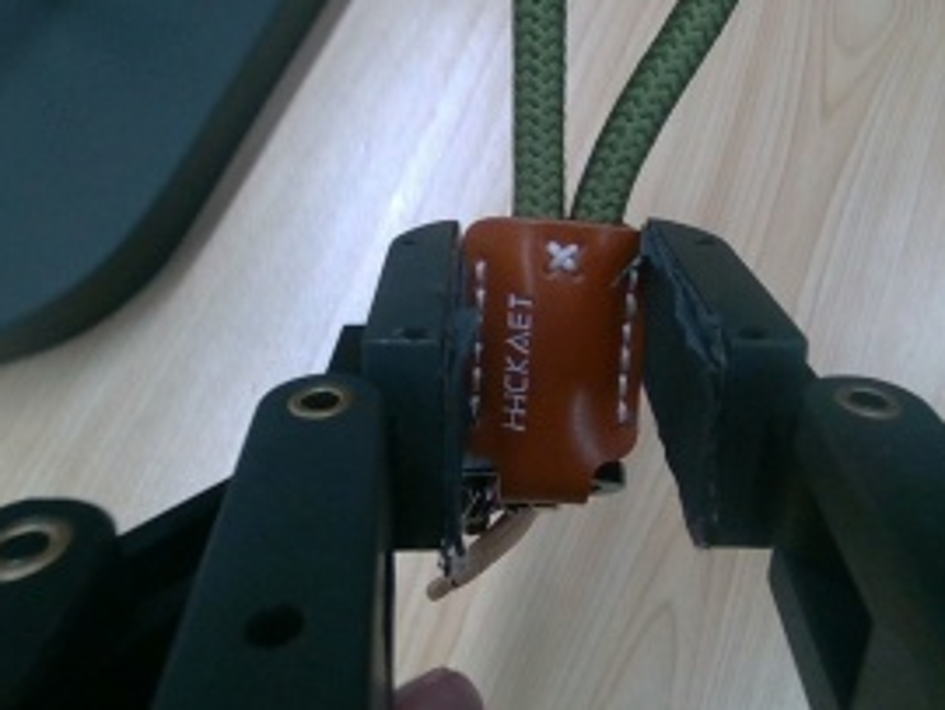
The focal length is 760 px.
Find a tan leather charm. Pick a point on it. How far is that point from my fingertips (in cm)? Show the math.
Where the fingertips would meet: at (537, 264), depth ~ 10.8 cm
Tan leather charm: at (551, 271), depth ~ 9.7 cm
Forward = object depth - fingertip depth = 9.7 - 10.8 = -1.1 cm
Right of the fingertips ~ 0.1 cm
Down from the fingertips ~ 0.1 cm
Straight-line distance = sqrt(forward**2 + right**2 + down**2) = sqrt((-1.1)**2 + 0.1**2 + 0.1**2) = 1.1 cm
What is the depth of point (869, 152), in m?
0.272
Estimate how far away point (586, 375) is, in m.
0.096
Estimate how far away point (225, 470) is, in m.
0.229
